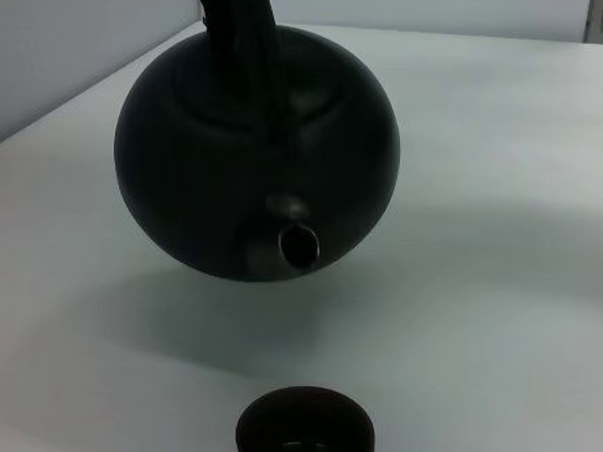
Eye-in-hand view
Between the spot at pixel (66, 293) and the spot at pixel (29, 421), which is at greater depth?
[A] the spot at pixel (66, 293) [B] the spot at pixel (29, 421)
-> [A]
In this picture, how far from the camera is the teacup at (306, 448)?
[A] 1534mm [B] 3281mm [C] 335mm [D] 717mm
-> [C]
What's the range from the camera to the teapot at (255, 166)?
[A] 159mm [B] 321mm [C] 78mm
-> [B]
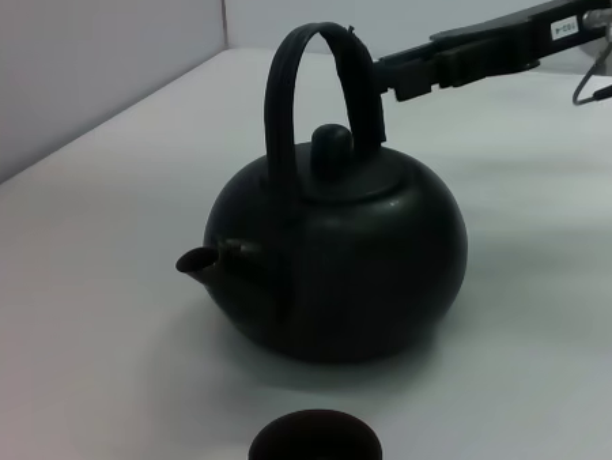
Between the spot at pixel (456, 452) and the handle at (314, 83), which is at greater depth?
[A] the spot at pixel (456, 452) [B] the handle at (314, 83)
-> [B]
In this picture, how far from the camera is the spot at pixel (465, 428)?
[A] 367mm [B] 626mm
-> [A]
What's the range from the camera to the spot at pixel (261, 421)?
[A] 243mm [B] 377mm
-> [B]
